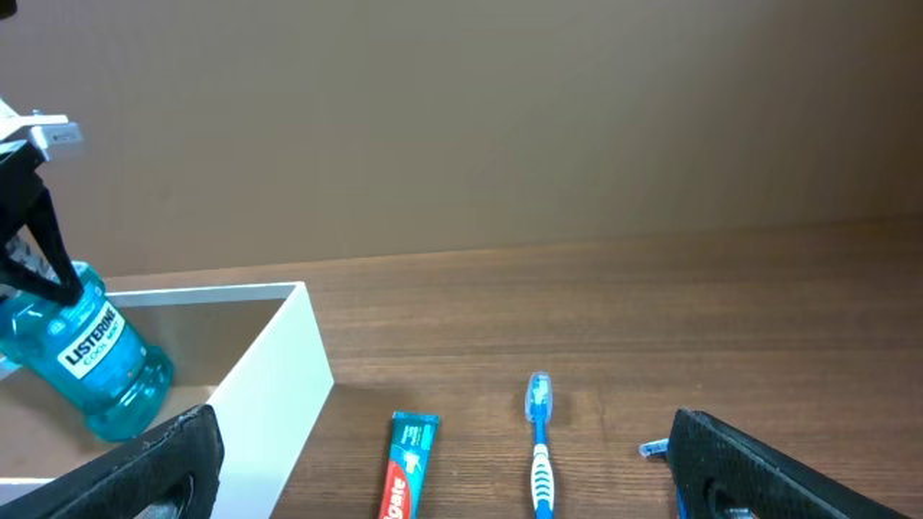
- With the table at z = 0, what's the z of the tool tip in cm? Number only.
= 18.9
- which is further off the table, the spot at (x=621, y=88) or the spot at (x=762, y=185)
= spot at (x=621, y=88)
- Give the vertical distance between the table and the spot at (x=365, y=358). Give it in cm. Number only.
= 0.0
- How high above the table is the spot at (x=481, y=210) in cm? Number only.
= 5.2
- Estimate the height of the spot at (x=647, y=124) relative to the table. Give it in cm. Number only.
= 14.2
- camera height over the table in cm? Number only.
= 26.1
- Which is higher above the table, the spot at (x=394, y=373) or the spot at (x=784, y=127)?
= spot at (x=784, y=127)
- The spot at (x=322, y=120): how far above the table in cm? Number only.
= 18.6
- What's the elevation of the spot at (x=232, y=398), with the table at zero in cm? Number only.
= 9.1
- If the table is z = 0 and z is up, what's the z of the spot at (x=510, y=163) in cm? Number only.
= 11.0
